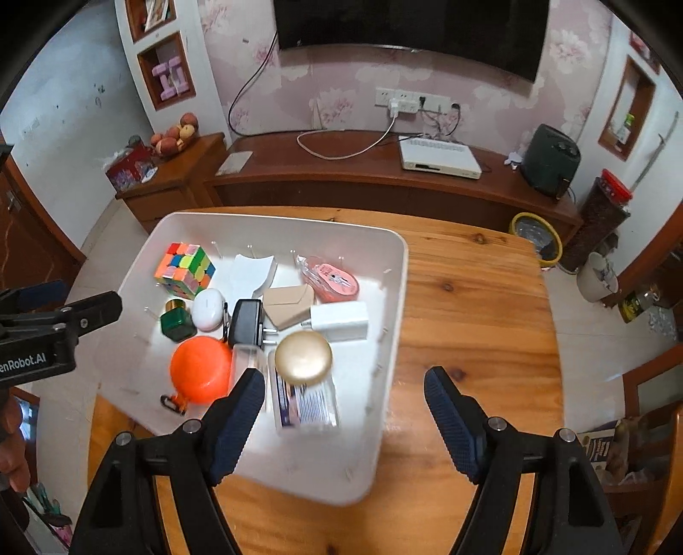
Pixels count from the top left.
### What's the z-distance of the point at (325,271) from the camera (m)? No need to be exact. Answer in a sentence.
The point at (325,271) lies at roughly 0.29 meters from the camera.

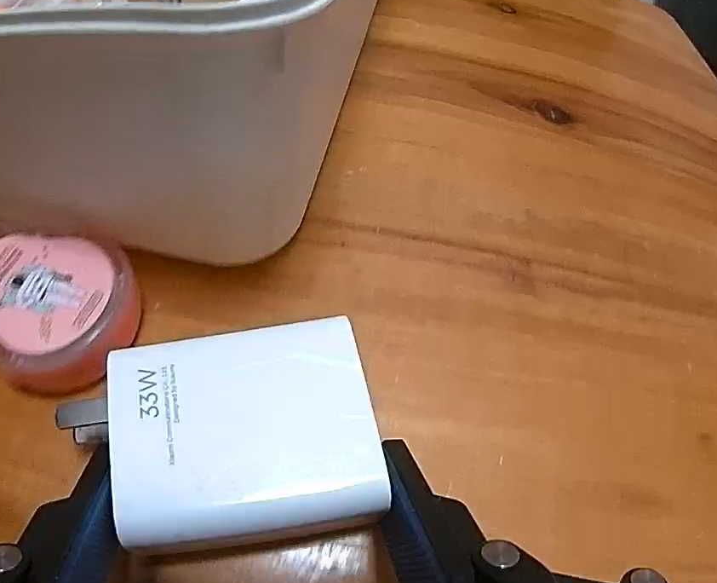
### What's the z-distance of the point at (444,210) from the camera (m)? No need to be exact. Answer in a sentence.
The point at (444,210) lies at roughly 0.18 meters from the camera.

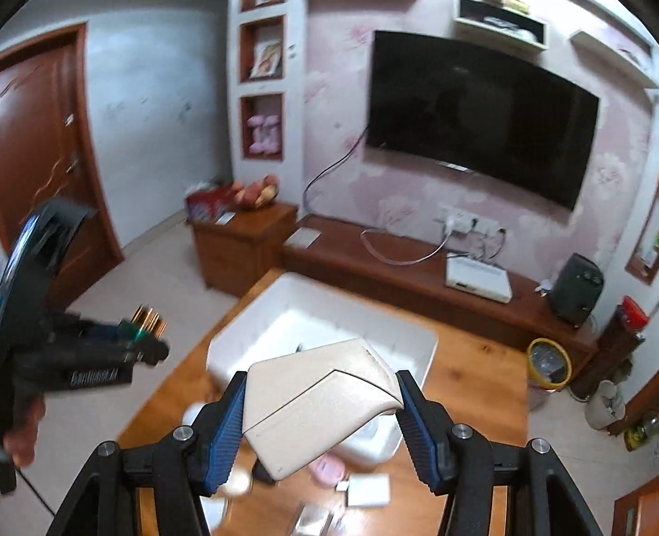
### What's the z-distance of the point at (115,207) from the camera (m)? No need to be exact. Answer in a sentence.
The point at (115,207) lies at roughly 1.76 meters from the camera.

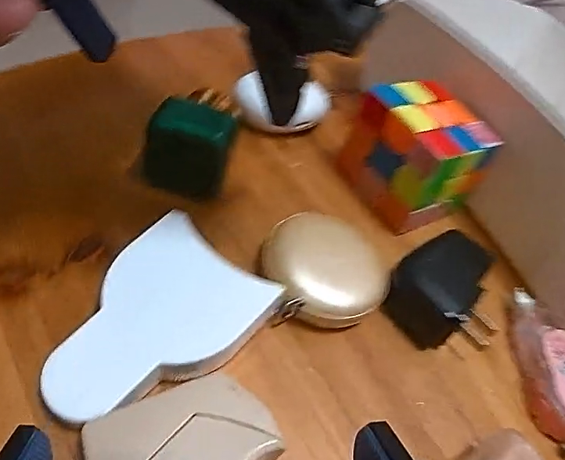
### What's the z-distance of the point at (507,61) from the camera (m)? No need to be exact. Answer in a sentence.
The point at (507,61) lies at roughly 0.41 meters from the camera.

